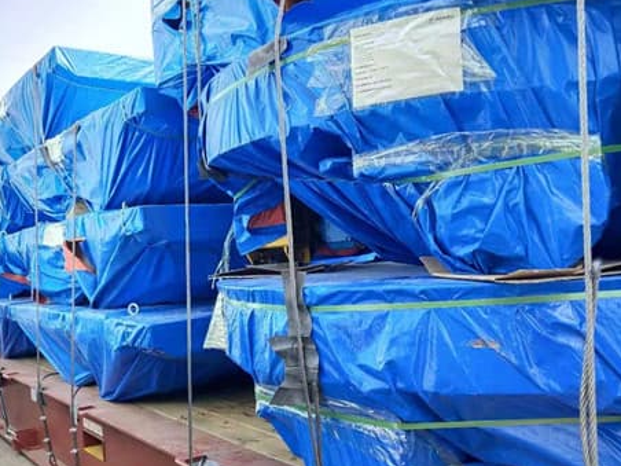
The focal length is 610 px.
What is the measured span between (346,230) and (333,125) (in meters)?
0.38

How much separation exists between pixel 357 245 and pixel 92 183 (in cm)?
196

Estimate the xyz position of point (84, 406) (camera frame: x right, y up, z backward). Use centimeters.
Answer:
(-134, -102, -352)

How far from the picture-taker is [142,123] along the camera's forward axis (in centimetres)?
334

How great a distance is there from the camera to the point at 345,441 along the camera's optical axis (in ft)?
5.43

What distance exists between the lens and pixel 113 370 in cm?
342

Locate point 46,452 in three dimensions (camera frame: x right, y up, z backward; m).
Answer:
(-1.97, -1.64, -4.42)

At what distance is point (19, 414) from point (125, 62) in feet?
9.76

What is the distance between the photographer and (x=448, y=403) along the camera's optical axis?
4.86ft

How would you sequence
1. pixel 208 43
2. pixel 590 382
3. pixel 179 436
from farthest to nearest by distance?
pixel 179 436, pixel 208 43, pixel 590 382

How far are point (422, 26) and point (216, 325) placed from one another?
1.22 m

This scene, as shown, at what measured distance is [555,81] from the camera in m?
1.44

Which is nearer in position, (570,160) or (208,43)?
(570,160)

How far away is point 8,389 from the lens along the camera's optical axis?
16.6ft

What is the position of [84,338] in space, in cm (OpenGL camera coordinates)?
(-138, -65, -364)

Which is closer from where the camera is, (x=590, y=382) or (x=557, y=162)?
(x=590, y=382)

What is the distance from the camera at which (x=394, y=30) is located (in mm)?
1534

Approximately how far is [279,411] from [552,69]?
3.91 feet

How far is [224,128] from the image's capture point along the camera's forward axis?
200 centimetres

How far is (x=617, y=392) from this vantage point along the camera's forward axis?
1.30 m

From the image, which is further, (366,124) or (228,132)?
(228,132)

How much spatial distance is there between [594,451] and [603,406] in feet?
0.89

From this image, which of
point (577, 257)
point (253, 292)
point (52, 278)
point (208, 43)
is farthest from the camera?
point (52, 278)
